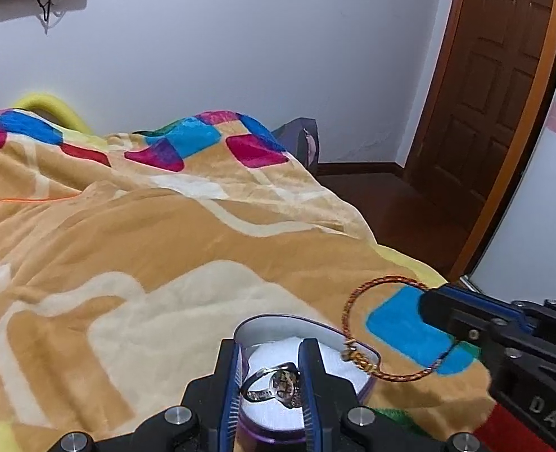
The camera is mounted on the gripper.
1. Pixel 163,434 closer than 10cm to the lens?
Yes
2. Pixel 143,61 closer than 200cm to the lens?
Yes
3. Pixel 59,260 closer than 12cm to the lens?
No
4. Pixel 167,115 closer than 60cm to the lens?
No
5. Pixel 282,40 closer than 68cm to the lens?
No
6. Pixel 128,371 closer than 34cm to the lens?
Yes
